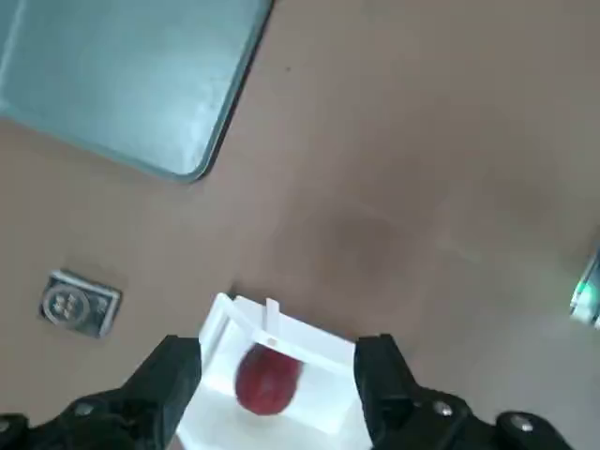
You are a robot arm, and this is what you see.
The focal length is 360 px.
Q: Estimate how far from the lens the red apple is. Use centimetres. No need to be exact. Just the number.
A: 40
